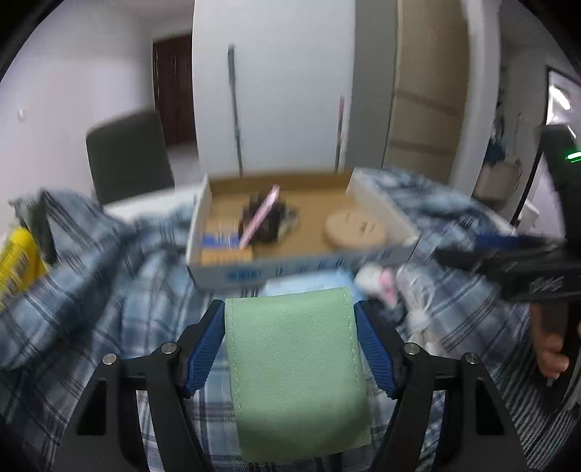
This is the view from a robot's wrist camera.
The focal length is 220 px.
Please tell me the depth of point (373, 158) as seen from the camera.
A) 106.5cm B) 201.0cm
A
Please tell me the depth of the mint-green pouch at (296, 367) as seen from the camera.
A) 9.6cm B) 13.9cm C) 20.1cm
A
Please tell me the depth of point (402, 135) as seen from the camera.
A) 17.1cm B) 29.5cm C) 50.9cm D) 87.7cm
D
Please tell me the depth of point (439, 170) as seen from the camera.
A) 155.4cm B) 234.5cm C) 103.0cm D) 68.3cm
C
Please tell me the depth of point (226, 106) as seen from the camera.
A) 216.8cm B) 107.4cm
B
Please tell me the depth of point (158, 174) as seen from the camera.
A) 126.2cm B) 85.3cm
B
